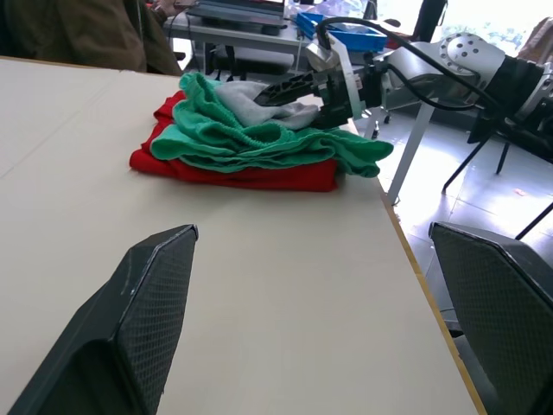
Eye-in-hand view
(1) which one closer to camera, the surface at (372, 267) or the surface at (382, 205)?
Solution: The surface at (372, 267)
(2) which one closer to camera, the surface at (194, 232) or the surface at (444, 68)?
Solution: The surface at (194, 232)
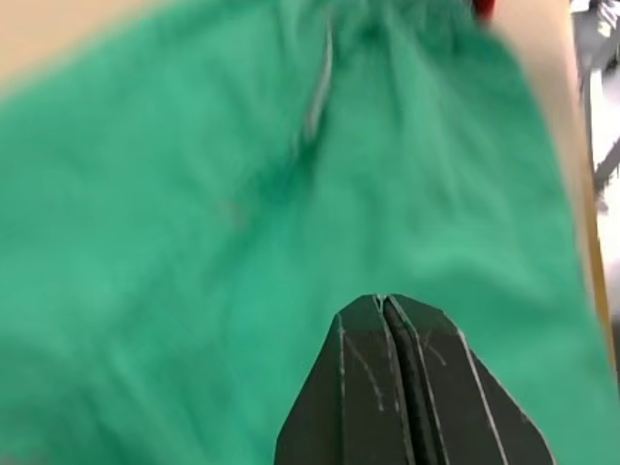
(3) which one closer to camera, the surface at (400, 160) or the surface at (224, 434)?
Solution: The surface at (224, 434)
(4) which one closer to camera, the surface at (335, 240) or the surface at (338, 346)?
Solution: The surface at (338, 346)
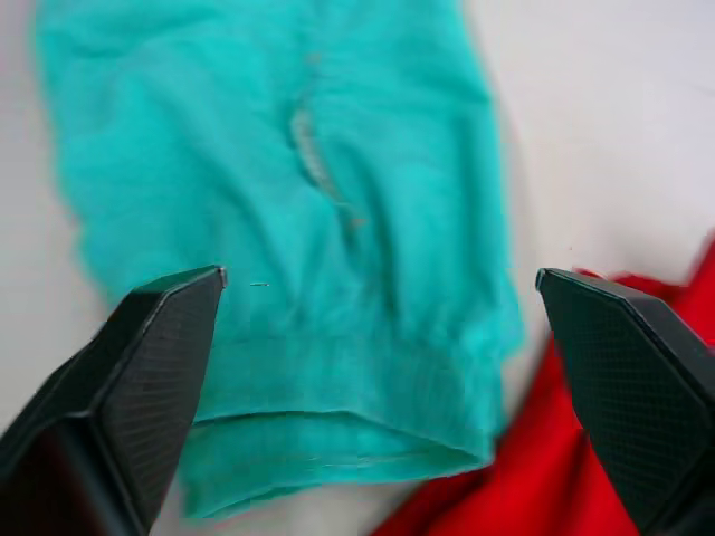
(5) which one closer to camera, the surface at (380, 472) or the surface at (104, 377)?
Solution: The surface at (104, 377)
(6) which one closer to camera, the surface at (133, 359) or the surface at (197, 299)?
Solution: The surface at (133, 359)
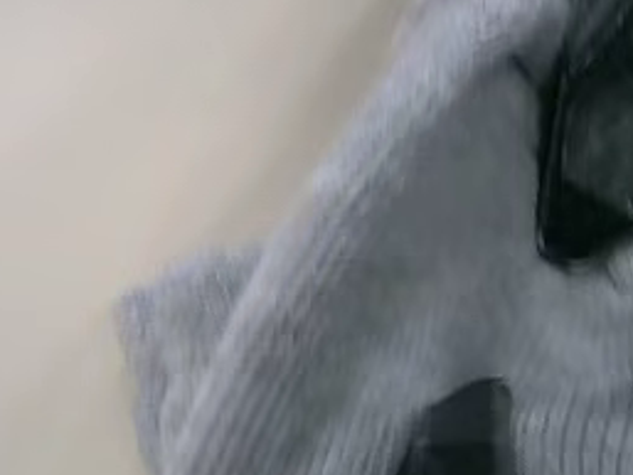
(7) which one closer to camera, the surface at (380, 385) or the surface at (210, 267)?
Solution: The surface at (380, 385)
